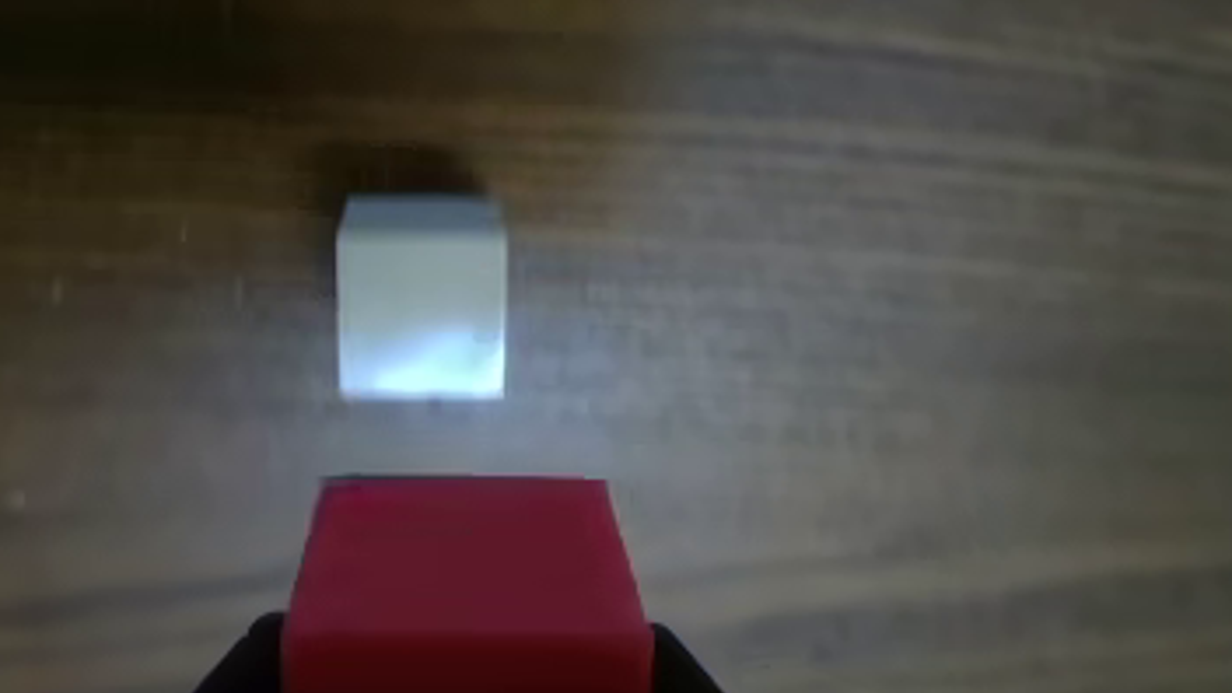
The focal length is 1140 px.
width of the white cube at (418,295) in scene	2.6 cm.
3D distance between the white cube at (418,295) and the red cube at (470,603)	9.6 cm.
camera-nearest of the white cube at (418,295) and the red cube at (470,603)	The red cube.
